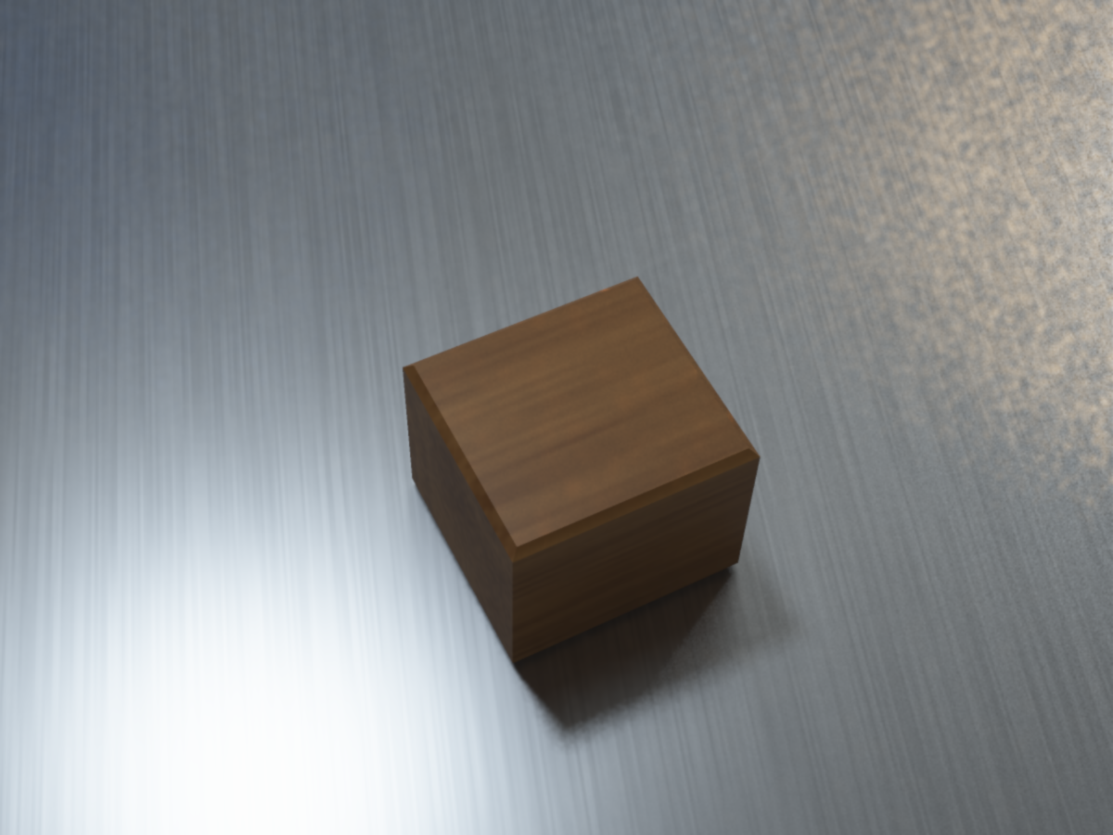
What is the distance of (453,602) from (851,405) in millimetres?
78

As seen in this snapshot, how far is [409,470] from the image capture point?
296 millimetres

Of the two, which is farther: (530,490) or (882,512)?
(882,512)

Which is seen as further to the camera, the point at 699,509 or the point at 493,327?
the point at 493,327

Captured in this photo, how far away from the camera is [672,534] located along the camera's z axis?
0.267 metres

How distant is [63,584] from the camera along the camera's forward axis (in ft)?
0.928

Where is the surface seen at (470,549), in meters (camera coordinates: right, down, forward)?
(-0.013, 0.020, 0.272)

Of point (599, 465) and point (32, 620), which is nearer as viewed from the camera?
point (599, 465)

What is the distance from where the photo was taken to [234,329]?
31.2 cm

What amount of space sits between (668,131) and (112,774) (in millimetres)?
159

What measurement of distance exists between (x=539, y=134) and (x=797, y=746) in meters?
0.132

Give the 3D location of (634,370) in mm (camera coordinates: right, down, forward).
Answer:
(12, -7, 267)

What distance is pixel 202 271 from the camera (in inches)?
12.59

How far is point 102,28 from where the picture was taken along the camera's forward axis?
13.96 inches

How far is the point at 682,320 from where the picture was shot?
31.6cm

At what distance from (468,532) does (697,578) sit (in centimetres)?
4.0

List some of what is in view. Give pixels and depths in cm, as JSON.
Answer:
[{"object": "block", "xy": [578, 465], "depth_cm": 25.7}]

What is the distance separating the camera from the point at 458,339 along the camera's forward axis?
0.312m
